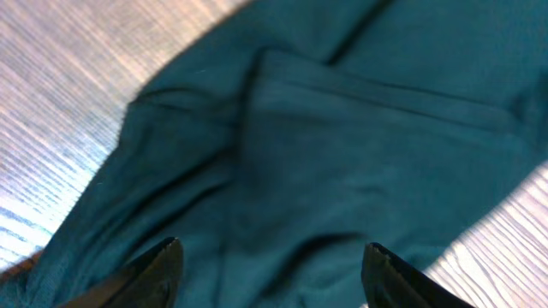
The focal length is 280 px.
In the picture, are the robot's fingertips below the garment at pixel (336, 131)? Yes.
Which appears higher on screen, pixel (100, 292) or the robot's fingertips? In the picture, the robot's fingertips appear higher than pixel (100, 292).
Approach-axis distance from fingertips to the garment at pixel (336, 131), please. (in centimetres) Ignoring sideways offset, the garment at pixel (336, 131) is ahead of the fingertips along the gripper's axis by 8.1 cm.
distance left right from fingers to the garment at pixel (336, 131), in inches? The arm's lateral step to align the jaws with the garment at pixel (336, 131) is 1.4 in right.
